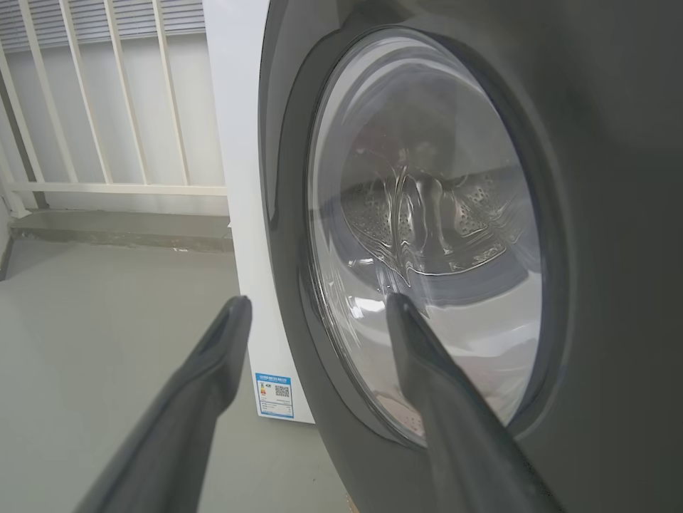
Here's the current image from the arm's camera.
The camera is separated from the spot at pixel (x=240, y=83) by 38.5 centimetres.
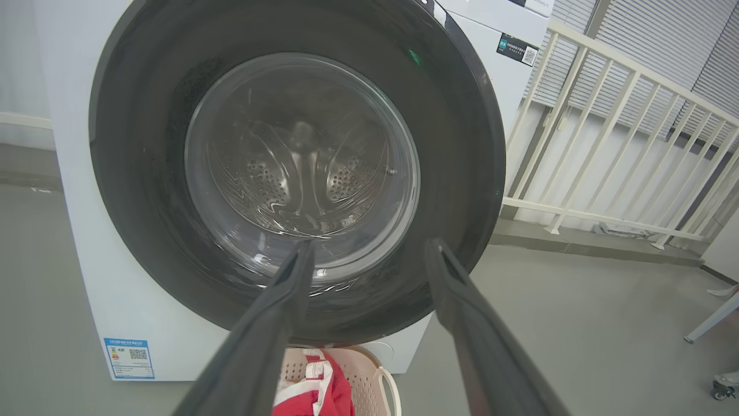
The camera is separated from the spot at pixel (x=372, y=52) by 32.1 centimetres.
